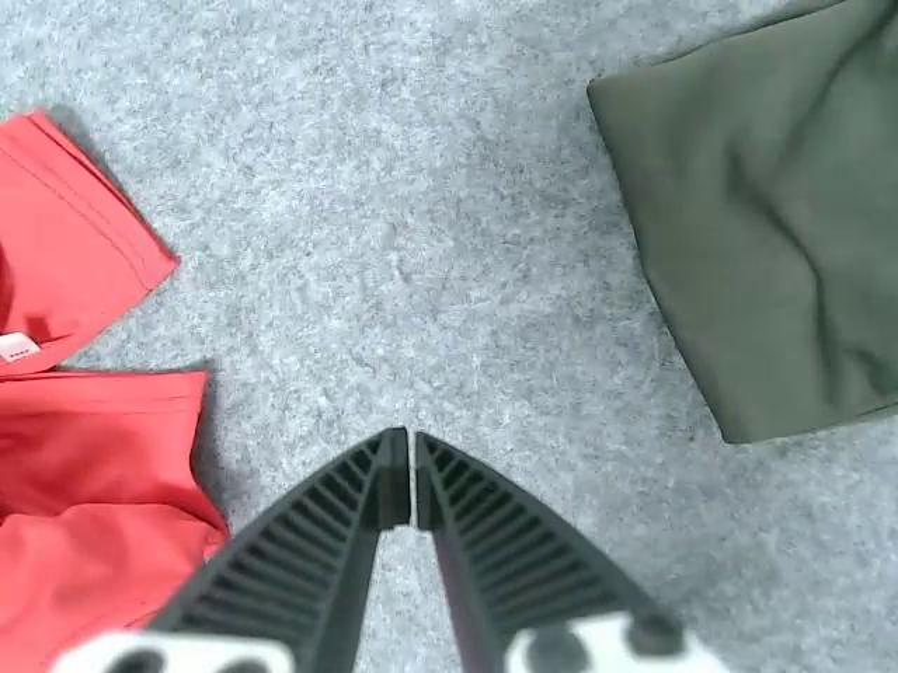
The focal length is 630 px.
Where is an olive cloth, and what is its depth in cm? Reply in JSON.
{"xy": [752, 143], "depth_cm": 25.8}
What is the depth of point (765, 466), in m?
0.26
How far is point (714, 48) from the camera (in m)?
0.26
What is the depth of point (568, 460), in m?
0.27
